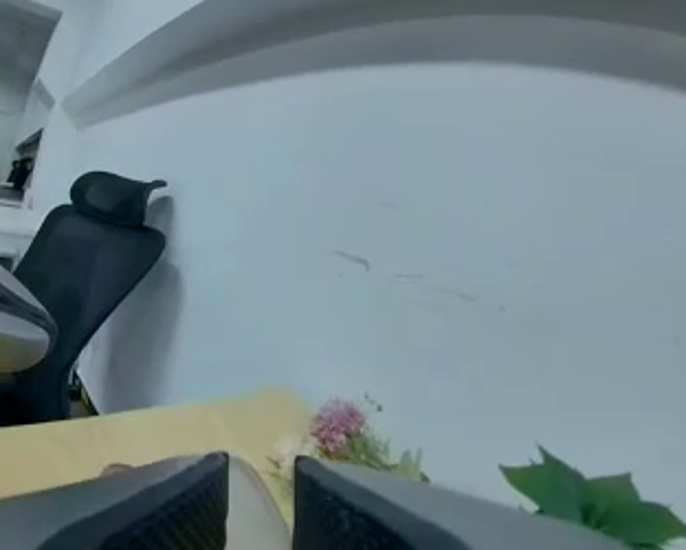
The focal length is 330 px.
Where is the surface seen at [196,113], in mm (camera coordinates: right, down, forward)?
(-383, -457, 818)

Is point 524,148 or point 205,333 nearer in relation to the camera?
point 524,148

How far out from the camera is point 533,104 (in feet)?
1.366

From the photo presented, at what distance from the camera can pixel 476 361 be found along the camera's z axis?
42.8 centimetres

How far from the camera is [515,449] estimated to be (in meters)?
0.384

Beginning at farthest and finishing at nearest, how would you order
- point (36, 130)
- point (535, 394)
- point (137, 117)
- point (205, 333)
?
point (36, 130) > point (137, 117) > point (205, 333) > point (535, 394)

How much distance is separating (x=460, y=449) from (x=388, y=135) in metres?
0.471

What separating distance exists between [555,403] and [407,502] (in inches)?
15.52

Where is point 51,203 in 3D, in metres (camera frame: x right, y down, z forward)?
(-1.752, -0.489, 1.545)

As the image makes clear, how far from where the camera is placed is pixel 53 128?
149.6cm

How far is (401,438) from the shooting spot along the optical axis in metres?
0.460

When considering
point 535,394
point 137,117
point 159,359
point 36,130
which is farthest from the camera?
point 36,130

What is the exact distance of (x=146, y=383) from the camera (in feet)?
2.767

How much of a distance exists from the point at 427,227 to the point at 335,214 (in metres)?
0.159

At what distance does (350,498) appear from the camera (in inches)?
3.09

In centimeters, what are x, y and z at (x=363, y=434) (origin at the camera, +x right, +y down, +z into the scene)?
(2.8, 17.1, 34.2)

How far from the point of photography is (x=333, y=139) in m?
0.577

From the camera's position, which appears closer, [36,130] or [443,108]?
[443,108]

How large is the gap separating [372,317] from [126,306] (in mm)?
873

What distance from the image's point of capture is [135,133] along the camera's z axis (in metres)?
1.038

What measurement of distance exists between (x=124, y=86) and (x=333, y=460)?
1.583 meters

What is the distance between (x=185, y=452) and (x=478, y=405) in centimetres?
36.5

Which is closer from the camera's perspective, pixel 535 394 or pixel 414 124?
pixel 535 394
